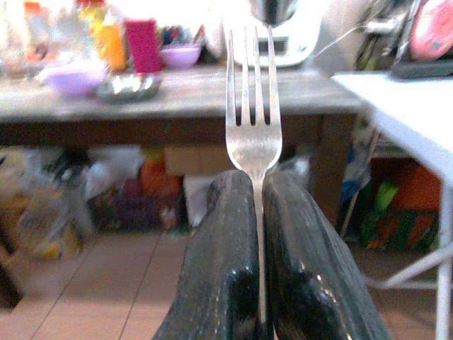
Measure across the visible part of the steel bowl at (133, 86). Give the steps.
Physical size ≈ 14.1 cm
Opposite edges: (97, 89), (159, 85)
Apparent size = √((159 − 97)² + (89 − 85)²) = 62 px
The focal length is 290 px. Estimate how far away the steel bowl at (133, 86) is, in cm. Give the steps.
Depth = focal length × physical size / apparent size = 290 × 14.1 / 62 = 66.0 cm
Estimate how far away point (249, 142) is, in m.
0.118
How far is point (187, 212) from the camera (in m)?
1.284
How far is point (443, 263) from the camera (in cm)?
64.8
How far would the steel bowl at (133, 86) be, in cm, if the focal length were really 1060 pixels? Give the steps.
Depth = focal length × physical size / apparent size = 1060 × 14.1 / 62 = 241.1 cm
